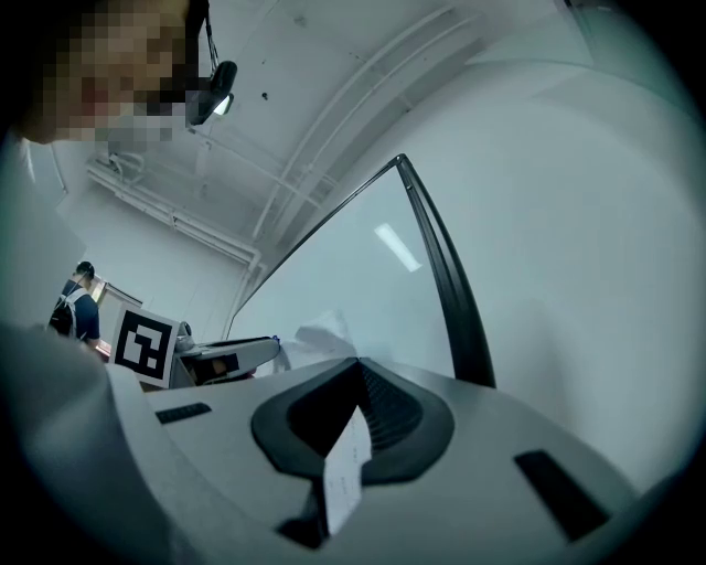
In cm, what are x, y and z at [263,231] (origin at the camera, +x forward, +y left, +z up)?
(243.6, 149.3, 79.1)

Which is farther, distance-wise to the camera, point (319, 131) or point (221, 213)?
point (221, 213)

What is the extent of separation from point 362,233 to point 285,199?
235.1 centimetres

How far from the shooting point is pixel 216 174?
1769 mm

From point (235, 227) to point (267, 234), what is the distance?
1.715 ft

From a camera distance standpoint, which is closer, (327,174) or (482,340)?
(482,340)

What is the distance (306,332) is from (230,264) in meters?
2.56

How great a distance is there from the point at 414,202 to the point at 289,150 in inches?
89.08

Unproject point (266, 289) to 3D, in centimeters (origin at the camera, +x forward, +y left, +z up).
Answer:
(46.5, 26.7, -2.9)

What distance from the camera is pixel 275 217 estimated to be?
2.32 meters

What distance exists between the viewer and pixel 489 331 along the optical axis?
0.08 metres

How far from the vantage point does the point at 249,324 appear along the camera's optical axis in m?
0.47

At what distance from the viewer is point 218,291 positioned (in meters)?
1.82

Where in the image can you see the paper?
(345,462)

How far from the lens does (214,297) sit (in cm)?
176.2

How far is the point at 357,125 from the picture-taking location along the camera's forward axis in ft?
4.04

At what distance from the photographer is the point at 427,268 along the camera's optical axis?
0.391 ft

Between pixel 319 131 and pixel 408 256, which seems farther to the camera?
pixel 319 131
